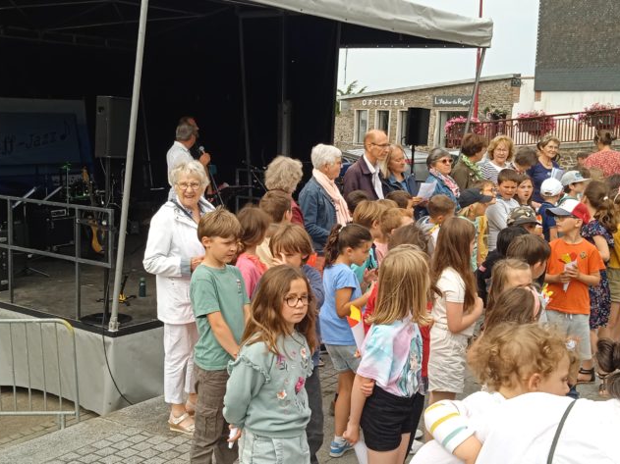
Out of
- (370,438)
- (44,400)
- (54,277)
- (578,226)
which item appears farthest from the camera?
(54,277)

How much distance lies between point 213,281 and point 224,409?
0.85 meters

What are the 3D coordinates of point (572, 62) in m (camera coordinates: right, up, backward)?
(10.08, 6.53, -30.32)

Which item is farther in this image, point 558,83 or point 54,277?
point 558,83

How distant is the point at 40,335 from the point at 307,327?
3705mm

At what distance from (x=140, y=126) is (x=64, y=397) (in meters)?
6.57

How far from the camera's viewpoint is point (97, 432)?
513 cm

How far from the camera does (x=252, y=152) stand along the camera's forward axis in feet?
38.7

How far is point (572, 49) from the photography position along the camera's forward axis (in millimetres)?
30289

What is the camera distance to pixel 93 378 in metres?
6.15

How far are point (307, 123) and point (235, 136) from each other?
150 centimetres

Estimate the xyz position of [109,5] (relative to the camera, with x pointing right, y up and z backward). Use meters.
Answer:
(-2.59, 2.94, -10.38)

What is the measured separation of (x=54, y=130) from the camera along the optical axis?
11.9 metres

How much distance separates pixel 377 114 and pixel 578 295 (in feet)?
90.4

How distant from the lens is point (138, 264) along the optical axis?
8.79m

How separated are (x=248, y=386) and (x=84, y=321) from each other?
10.8 feet

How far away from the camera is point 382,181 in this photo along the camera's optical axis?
23.6 ft

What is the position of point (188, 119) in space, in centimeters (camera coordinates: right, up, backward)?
(-125, 116, -822)

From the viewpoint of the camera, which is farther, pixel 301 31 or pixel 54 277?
pixel 301 31

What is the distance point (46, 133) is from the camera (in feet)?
38.7

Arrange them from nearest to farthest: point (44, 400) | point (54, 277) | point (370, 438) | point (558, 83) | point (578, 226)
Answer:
point (370, 438), point (578, 226), point (44, 400), point (54, 277), point (558, 83)

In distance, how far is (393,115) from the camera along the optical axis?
105ft

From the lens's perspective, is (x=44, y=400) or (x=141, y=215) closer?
(x=44, y=400)
